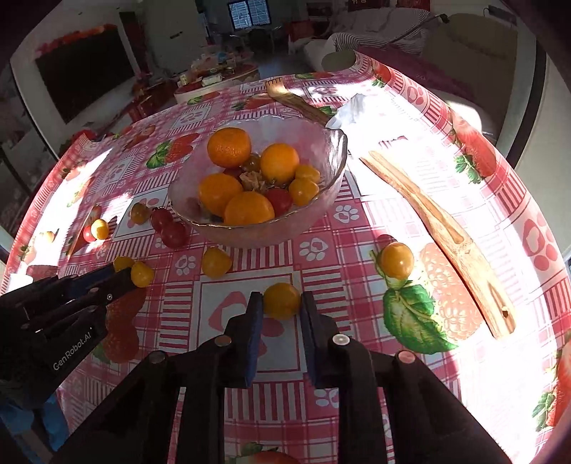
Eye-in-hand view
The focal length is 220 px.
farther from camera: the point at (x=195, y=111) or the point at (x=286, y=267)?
the point at (x=195, y=111)
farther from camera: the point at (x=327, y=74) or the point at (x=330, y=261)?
the point at (x=327, y=74)
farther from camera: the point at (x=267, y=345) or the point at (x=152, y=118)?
the point at (x=152, y=118)
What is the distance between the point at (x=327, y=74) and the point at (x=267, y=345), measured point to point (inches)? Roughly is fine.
20 in
